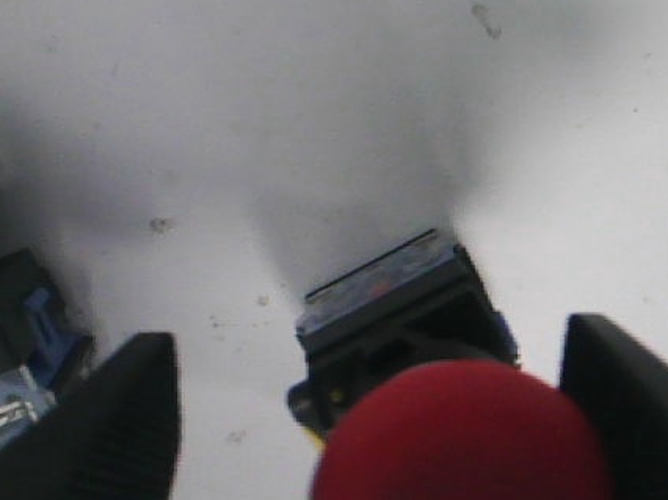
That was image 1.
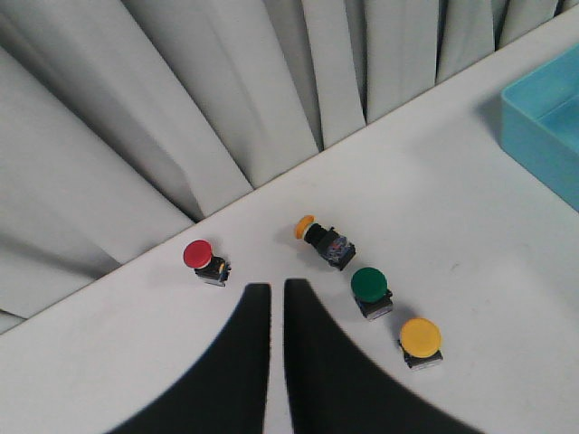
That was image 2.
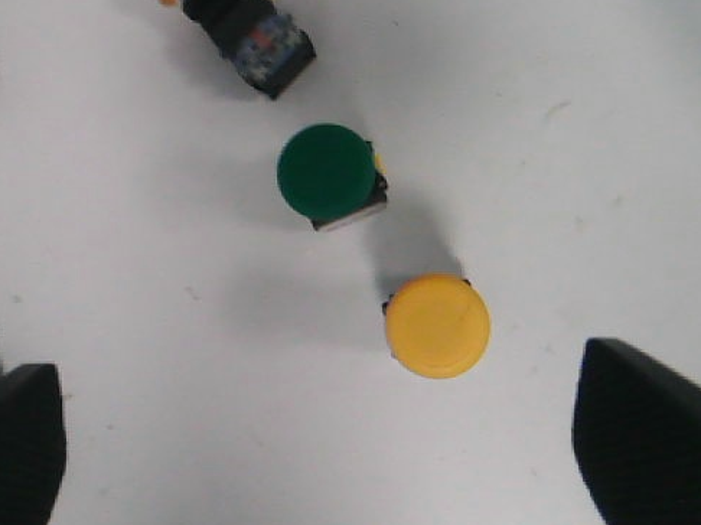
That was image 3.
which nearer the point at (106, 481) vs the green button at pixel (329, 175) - the green button at pixel (329, 175)
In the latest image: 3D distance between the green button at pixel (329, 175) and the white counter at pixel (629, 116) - 0.16 m
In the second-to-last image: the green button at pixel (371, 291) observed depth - 0.48 m
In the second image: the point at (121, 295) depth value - 0.65 m
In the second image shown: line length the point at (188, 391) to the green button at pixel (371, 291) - 0.42 m
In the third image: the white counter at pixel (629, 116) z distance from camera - 0.34 m
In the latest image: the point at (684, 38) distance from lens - 0.34 m
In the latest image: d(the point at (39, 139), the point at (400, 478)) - 0.25 m
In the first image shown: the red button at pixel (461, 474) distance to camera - 0.09 m
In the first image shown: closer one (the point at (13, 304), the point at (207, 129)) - the point at (13, 304)
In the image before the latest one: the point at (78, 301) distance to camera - 0.67 m
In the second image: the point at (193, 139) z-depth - 0.54 m
